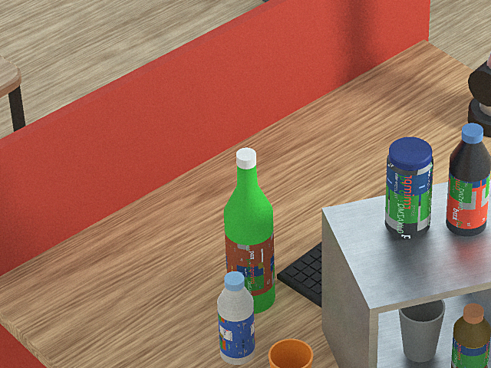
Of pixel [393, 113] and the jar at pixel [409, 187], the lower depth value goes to the jar at pixel [409, 187].
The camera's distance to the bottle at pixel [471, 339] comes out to 8.6 ft.
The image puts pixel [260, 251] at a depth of 9.0 ft.
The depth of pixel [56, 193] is 9.5 ft.
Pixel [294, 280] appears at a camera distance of 9.4 ft.
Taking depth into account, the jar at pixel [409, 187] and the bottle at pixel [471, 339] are 0.9 ft apart.
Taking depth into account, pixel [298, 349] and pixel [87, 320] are 1.2 ft apart.
